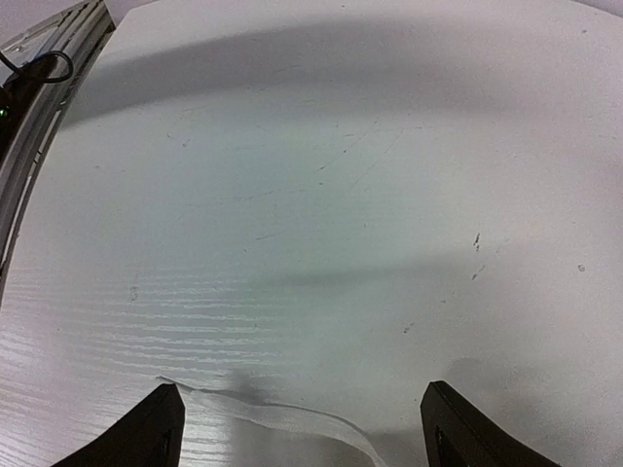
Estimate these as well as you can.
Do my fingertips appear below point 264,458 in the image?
No.
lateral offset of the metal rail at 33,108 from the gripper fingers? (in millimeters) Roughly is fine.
Left: 238 mm.
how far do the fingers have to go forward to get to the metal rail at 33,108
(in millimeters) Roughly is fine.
About 184 mm.
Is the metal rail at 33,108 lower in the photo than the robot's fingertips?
No.
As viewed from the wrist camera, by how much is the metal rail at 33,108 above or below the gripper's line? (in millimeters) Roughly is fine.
Up: 93 mm.
